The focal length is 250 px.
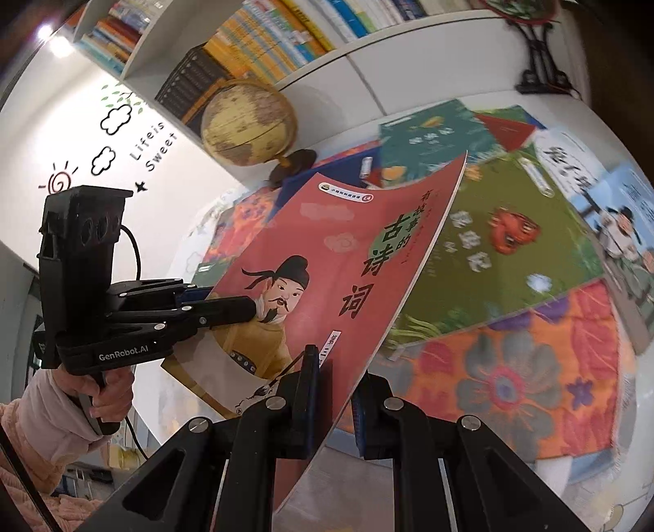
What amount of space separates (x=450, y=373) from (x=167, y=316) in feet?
0.703

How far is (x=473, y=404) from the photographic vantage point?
0.539 ft

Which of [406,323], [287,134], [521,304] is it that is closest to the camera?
[521,304]

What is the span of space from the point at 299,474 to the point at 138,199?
1.942m

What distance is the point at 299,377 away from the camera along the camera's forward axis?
0.096m

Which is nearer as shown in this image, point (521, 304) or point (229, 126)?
point (521, 304)

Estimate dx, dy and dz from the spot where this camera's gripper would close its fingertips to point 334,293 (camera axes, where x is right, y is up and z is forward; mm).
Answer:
(2, 35, 33)

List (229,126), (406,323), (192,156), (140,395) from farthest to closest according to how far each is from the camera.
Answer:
(192,156) → (140,395) → (229,126) → (406,323)

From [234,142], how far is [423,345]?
17.57 inches

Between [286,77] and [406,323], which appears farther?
[286,77]

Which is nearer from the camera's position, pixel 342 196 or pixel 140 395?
pixel 342 196

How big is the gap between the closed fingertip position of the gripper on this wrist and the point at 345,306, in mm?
33

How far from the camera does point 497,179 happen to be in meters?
0.206

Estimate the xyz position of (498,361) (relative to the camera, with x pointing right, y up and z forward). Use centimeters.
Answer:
(13.6, -5.8, 16.6)

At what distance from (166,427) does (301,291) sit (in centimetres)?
48.2

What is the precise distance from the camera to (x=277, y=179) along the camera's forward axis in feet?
1.733

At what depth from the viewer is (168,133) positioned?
55.77 inches

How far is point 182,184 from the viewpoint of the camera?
1.579 m

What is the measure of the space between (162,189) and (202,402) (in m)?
1.767

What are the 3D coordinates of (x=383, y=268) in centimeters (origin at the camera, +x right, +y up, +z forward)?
(3.0, 1.3, 14.1)

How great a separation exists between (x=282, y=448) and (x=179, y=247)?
0.992m

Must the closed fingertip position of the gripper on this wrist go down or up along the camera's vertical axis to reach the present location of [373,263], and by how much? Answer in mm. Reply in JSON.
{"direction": "up", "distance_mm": 53}

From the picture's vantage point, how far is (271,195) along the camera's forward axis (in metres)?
0.504

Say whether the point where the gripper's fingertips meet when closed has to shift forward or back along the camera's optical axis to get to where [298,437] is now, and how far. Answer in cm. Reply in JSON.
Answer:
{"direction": "back", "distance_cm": 6.1}

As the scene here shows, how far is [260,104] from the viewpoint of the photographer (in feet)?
1.160

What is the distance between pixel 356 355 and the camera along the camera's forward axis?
0.358ft

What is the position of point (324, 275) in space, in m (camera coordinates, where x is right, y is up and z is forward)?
(-0.004, 0.011, 0.176)
